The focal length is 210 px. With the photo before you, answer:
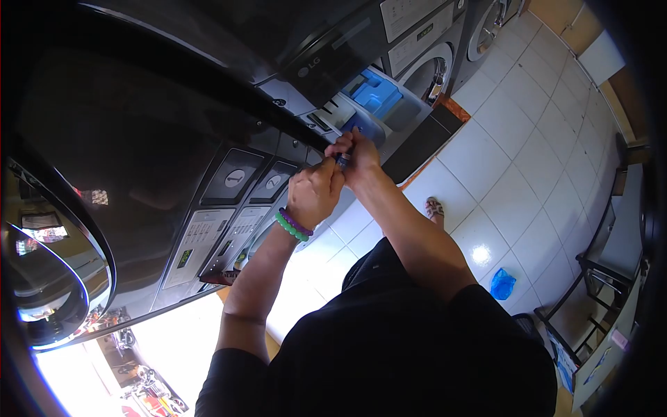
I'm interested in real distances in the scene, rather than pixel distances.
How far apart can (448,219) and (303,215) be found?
43.68 inches

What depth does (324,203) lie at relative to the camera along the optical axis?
307 millimetres

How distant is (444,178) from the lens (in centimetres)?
112.1

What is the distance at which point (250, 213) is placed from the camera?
0.46 meters

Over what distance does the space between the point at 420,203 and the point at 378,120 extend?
0.93 m

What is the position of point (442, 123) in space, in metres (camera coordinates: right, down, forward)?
(0.192, -0.147, 0.310)

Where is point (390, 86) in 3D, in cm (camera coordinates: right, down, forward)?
(12.0, -24.8, 37.0)

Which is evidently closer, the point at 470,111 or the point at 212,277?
the point at 212,277

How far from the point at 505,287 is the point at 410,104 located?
4.425ft

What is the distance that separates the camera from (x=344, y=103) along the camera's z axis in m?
0.41

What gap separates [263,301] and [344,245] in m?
1.05

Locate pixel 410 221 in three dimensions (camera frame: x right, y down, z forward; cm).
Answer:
(11.8, 1.8, 30.1)

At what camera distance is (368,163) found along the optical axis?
1.025ft

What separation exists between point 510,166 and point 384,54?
3.997ft

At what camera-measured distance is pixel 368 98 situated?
38.6 centimetres

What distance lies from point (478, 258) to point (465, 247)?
13.2cm

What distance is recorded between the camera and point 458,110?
1079 millimetres

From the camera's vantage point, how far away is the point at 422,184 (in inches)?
46.13

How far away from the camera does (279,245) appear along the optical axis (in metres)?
0.30
